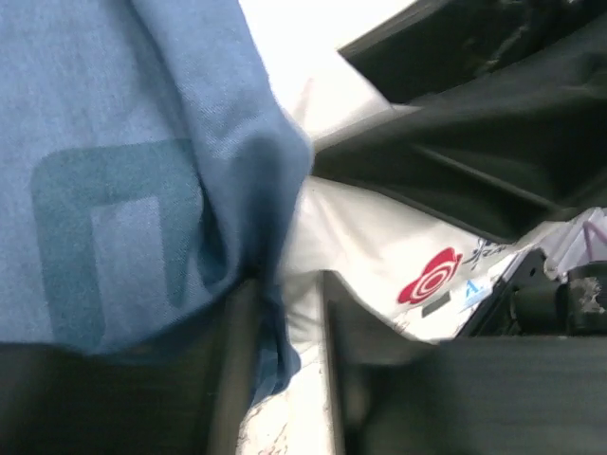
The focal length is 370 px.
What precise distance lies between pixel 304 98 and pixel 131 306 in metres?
0.07

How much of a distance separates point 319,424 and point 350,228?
0.26m

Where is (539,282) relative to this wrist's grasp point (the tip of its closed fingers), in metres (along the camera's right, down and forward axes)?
(0.322, 0.049, 0.350)

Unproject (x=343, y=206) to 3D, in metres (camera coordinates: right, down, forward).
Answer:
(0.013, -0.009, 0.132)

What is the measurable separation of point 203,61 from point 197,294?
6.1 centimetres

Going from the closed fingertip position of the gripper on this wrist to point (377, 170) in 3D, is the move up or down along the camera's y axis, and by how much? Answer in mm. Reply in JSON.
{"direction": "up", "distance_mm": 39}

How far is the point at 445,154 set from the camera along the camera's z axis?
0.11 m

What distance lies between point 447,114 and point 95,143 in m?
0.09

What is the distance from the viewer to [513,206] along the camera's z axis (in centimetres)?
12.7

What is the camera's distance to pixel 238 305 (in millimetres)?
105

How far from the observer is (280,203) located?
10.9 cm

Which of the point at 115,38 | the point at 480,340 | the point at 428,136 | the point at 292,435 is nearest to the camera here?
the point at 480,340

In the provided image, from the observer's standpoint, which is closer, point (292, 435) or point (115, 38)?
point (115, 38)

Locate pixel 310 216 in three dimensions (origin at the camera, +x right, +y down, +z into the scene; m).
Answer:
(0.001, -0.005, 0.124)

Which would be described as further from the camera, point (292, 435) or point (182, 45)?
point (292, 435)

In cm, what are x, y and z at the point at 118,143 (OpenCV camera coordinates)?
(-4.7, -2.2, 9.2)

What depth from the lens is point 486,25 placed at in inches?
4.98

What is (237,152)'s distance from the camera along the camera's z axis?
0.10m

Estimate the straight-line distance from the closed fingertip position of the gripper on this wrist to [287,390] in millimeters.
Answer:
210

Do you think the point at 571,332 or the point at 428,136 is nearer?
the point at 428,136

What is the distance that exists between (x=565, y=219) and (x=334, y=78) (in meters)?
0.09

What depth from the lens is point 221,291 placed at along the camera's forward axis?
4.32 inches

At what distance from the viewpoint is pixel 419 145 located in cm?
11.1

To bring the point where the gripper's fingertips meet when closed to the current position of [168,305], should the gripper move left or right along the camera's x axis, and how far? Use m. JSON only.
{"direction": "left", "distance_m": 0.030}

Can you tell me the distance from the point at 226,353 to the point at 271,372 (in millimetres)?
66

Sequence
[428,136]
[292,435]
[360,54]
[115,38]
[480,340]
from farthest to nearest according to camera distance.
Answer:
[292,435] → [360,54] → [428,136] → [115,38] → [480,340]

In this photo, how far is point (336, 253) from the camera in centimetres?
13.7
